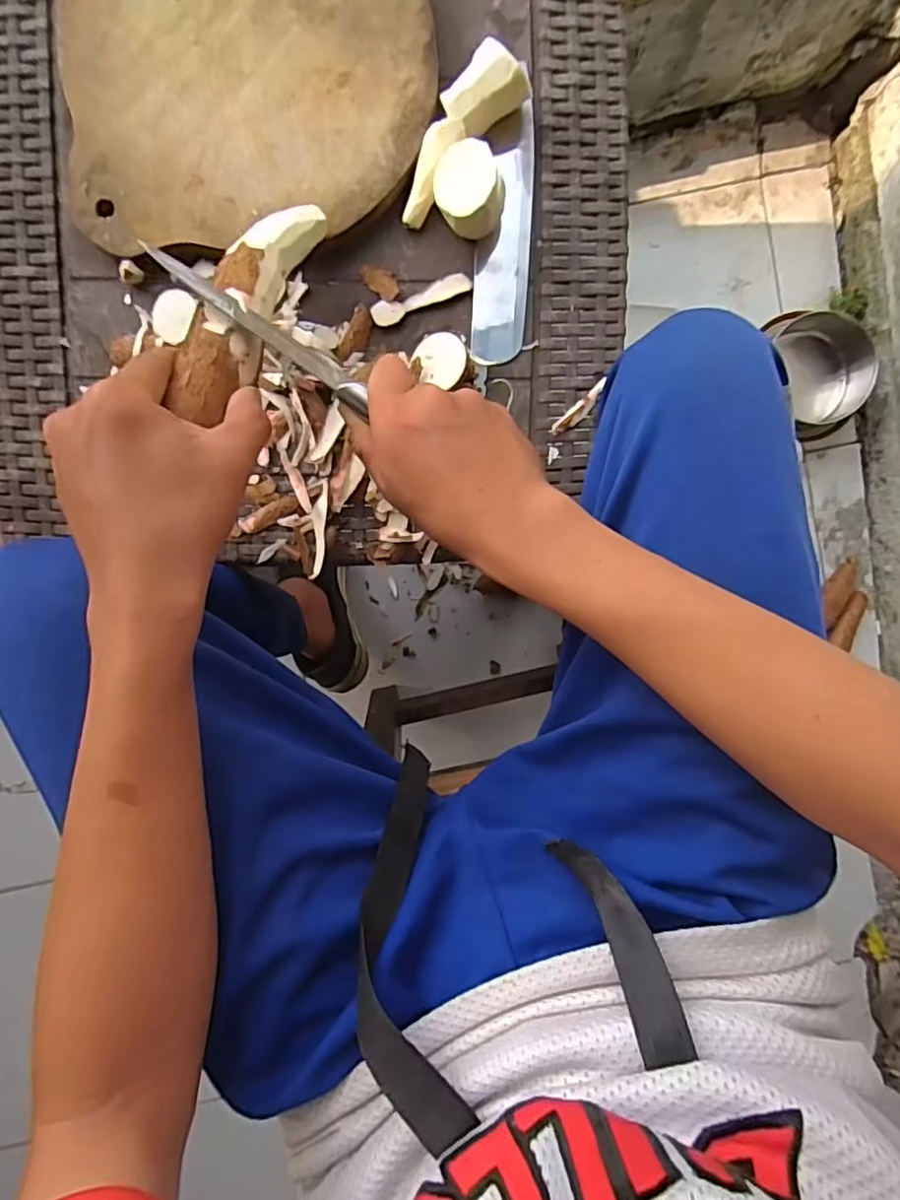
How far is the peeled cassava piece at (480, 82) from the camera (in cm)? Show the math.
Edges: (512, 54), (451, 121)
Real span: about 5.7 cm
Span in the image = sqrt((512 - 451)^2 + (121 - 54)^2) = 91 px
Focal length: about 580 px
Distance = focal length * real span / span in the image = 580 * 5.7 / 91 = 36.3 cm
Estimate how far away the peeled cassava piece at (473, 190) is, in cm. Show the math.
Edges: (470, 137), (470, 241)
Real span: about 6.7 cm
Span in the image = 241 - 137 = 104 px
Distance = focal length * real span / span in the image = 580 * 6.7 / 104 = 37.4 cm
